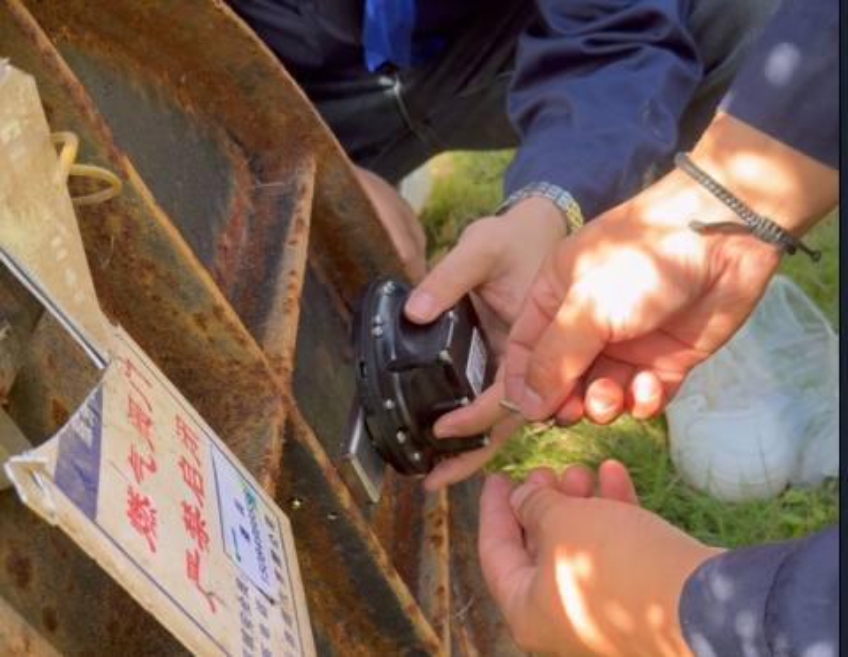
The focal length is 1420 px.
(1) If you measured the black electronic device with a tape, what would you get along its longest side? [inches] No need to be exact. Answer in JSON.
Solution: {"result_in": 5}
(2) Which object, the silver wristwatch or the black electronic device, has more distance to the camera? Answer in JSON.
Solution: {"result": "silver wristwatch"}
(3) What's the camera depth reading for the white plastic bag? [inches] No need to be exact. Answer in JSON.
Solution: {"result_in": 49}
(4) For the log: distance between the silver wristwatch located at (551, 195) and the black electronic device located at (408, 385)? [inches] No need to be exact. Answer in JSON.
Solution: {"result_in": 9}
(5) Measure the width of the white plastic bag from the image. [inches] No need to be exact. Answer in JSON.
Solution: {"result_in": 7}
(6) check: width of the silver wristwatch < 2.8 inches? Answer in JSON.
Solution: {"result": true}
